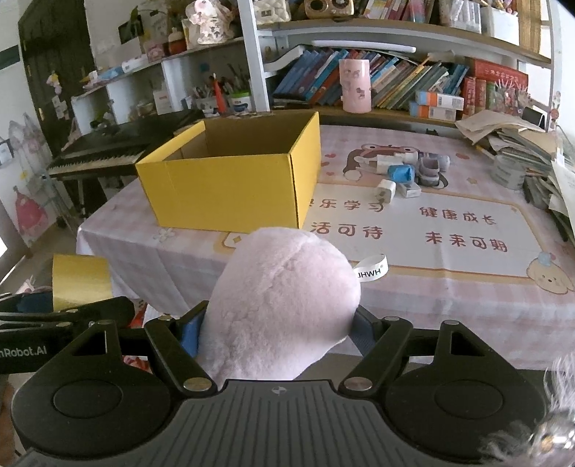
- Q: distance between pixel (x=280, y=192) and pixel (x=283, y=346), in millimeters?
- They're about 241 mm apart.
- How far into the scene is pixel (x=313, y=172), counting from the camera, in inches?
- I'd estimate 17.2 in.
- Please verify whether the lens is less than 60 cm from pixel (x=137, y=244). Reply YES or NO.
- YES.
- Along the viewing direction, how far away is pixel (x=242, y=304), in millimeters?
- Somewhere near 103 mm.
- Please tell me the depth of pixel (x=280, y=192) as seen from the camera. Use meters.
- 0.322 m or so.
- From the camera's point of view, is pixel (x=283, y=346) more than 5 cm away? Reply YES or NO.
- YES.
